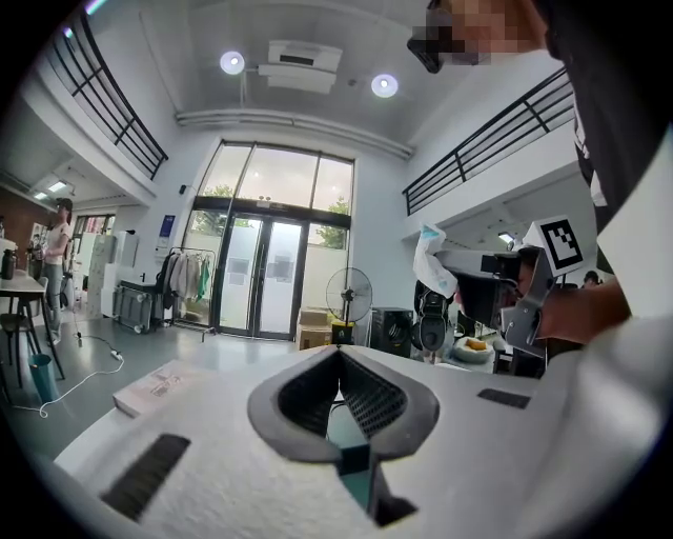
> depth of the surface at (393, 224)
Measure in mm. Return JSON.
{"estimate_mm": 3633}
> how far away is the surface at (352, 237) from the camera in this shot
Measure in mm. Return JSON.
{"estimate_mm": 3395}
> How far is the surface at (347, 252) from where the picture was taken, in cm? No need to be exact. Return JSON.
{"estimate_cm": 354}
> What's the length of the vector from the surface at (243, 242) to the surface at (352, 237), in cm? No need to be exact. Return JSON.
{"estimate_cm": 231}
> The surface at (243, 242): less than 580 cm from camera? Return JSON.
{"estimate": true}
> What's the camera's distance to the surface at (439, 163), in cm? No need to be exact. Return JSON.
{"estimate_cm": 262}
